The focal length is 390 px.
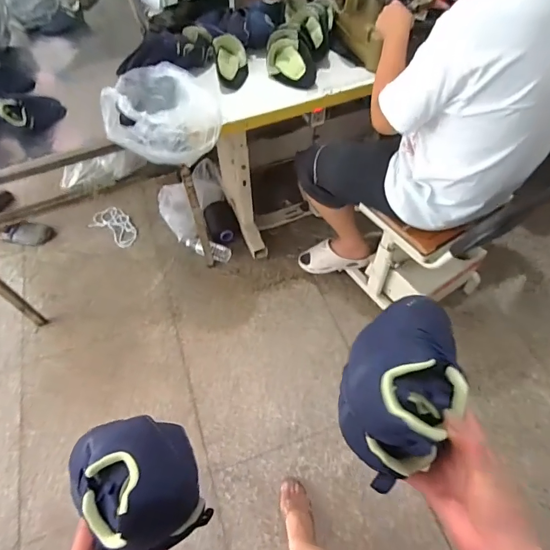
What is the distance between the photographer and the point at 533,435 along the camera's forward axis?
4.428ft

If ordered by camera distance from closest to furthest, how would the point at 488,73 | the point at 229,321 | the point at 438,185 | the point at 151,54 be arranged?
the point at 488,73
the point at 438,185
the point at 151,54
the point at 229,321

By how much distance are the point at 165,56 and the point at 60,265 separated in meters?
1.096

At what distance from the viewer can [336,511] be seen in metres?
1.244

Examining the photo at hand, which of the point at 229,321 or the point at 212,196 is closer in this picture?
the point at 229,321

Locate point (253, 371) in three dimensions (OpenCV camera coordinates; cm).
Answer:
(-8.4, 36.3, 148.2)

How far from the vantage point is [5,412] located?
1.397 m

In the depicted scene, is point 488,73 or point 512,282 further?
point 512,282

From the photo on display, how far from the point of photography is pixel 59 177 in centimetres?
204.8

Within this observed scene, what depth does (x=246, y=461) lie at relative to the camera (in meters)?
1.304

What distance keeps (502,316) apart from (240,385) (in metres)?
1.083

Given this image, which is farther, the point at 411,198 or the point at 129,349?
the point at 129,349

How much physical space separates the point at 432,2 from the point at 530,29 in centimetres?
41.1

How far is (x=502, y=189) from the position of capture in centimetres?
102.8

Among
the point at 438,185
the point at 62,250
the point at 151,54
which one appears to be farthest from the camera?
the point at 62,250

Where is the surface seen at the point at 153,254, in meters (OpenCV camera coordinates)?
(-0.561, -0.094, 1.781)

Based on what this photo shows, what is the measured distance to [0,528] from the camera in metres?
1.221

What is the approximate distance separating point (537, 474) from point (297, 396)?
0.770m

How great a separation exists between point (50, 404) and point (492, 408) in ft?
5.099

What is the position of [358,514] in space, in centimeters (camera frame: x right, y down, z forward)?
(25.5, 73.7, 123.1)

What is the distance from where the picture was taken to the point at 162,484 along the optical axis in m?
0.345

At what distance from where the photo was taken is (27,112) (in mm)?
1056

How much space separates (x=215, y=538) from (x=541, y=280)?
158.3 centimetres
